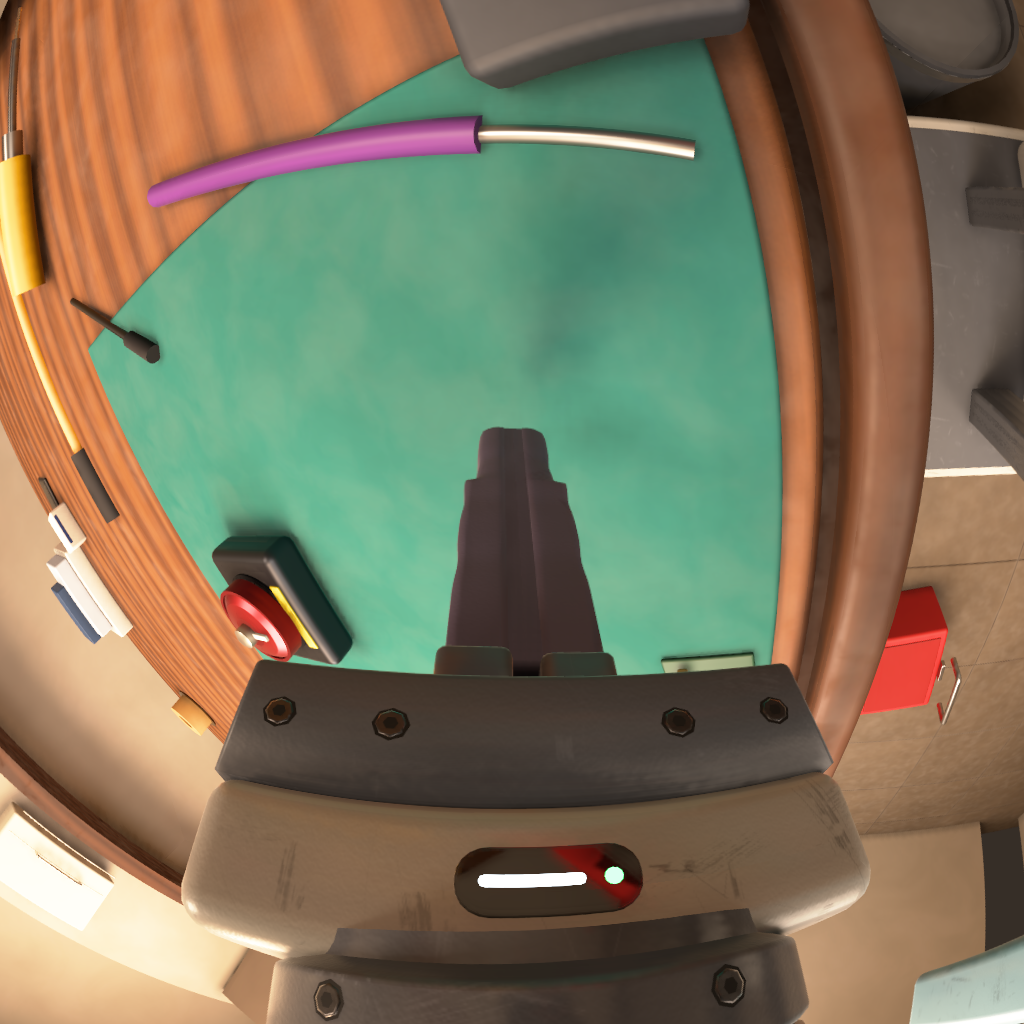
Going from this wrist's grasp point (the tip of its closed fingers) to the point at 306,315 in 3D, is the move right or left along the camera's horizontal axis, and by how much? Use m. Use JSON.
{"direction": "left", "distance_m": 0.100}

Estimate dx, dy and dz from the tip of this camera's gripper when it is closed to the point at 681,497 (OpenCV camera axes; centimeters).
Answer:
(7.1, 1.5, 2.7)

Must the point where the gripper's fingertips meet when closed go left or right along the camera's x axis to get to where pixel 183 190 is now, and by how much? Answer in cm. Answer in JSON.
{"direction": "left", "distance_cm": 17.9}

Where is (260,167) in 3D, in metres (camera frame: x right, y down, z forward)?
(-0.116, -0.158, 0.162)

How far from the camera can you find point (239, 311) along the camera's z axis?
221 millimetres

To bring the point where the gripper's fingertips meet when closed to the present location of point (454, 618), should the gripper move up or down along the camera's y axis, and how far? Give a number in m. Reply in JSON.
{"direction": "down", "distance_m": 0.041}

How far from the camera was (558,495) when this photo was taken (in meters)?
0.12

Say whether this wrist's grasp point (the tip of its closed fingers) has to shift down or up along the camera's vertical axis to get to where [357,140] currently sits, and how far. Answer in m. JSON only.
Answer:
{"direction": "up", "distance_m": 0.125}

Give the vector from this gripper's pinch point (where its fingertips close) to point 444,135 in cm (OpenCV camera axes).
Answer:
(-2.4, -11.3, -3.1)

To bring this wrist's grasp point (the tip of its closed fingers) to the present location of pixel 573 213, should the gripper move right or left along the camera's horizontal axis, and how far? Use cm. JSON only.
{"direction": "right", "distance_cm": 2.2}

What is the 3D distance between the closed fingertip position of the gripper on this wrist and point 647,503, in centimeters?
7.0

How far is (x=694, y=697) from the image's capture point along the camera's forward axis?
0.198ft

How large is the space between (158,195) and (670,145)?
0.27m

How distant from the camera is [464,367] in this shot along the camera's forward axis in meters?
0.20

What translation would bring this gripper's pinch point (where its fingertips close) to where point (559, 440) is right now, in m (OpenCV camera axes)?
(0.020, -0.008, 0.033)

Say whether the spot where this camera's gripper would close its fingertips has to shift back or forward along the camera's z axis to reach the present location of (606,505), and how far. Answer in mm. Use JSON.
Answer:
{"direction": "forward", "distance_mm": 43}

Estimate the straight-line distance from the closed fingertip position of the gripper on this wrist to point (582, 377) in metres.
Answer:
0.04

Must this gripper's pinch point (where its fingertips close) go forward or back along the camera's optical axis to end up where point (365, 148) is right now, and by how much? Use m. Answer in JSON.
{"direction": "back", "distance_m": 0.020}
